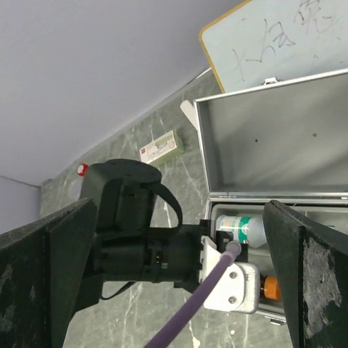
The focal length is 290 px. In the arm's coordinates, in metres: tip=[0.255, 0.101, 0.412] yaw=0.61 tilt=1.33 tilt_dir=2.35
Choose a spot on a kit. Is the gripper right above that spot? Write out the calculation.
Kit: pixel (301, 145)
Going straight down, the gripper lands at: (327, 262)
Offset right in the image ≈ 0.010 m, after correcting for the viewing angle (in raw pixels, the point is left of the landing spot)
Offset up in the image ≈ 0.158 m
Image right, in the arm's axes = (cos(yaw), sin(yaw)) = (cos(0.61), sin(0.61)) = (0.820, 0.573)
Image up, in the arm's axes = (-sin(yaw), cos(yaw)) = (-0.573, 0.820)
Move = offset right * image right + offset up * image up = 0.010 * (0.820, 0.573) + 0.158 * (-0.573, 0.820) = (-0.082, 0.135) m
New position = tip + move = (0.255, 0.101) + (-0.082, 0.135) = (0.173, 0.236) m
Length of the move = sqrt((-0.082)^2 + 0.135^2) = 0.158 m
Lined up (within 0.02 m)? 0.158 >= 0.02, so no
